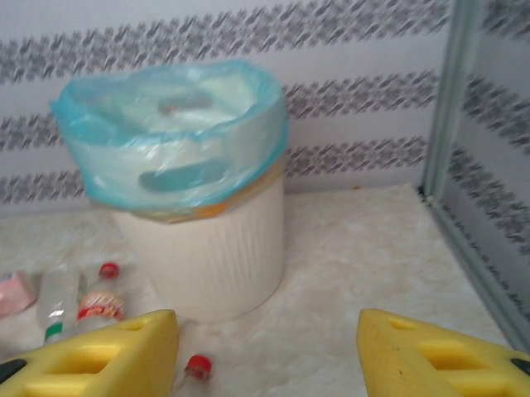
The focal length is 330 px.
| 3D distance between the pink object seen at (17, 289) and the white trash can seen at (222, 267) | 36.1 cm |
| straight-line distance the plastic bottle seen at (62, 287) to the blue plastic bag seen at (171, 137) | 36.5 cm |
